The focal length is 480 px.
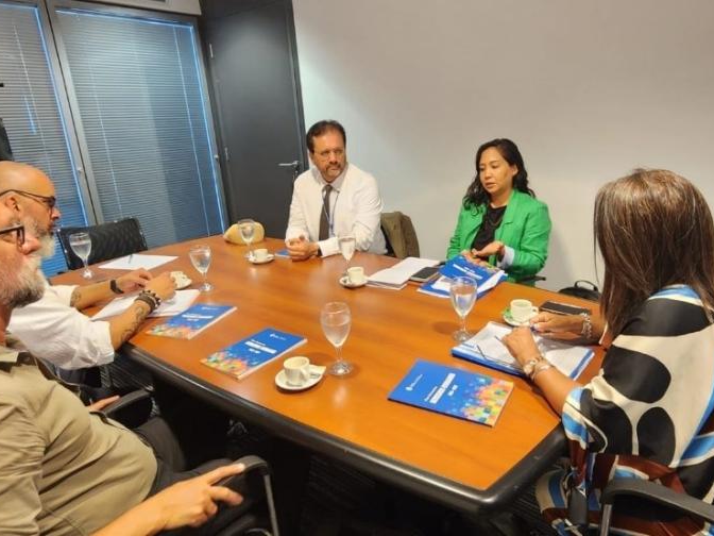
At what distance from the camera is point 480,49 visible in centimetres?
305

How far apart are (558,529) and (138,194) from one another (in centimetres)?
462

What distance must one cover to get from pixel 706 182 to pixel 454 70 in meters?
1.66

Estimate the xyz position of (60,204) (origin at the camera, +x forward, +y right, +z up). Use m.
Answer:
(4.24, -2.59, 0.55)

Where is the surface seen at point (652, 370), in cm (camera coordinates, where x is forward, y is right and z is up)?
(93, 58, -20)

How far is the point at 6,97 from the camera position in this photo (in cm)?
383

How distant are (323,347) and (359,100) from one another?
2906 millimetres

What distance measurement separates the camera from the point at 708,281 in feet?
3.28

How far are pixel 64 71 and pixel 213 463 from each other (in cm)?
405

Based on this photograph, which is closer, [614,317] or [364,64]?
[614,317]

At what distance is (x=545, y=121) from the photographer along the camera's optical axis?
2.89 metres

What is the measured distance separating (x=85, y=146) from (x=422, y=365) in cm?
419

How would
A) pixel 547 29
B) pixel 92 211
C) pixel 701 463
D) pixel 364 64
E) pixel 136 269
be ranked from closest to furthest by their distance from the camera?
pixel 701 463 < pixel 136 269 < pixel 547 29 < pixel 364 64 < pixel 92 211

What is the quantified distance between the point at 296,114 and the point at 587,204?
260 cm

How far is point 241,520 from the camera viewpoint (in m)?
1.20

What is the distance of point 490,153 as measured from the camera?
2478mm

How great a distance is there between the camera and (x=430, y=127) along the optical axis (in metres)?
3.46

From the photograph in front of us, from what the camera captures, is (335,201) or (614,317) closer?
(614,317)

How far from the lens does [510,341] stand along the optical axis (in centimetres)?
120

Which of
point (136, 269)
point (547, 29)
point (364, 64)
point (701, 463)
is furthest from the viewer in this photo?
point (364, 64)

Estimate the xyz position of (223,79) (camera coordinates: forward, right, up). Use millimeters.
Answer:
(4822, -1331, 1890)

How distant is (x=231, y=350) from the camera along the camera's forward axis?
143 centimetres

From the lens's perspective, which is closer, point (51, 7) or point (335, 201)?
point (335, 201)
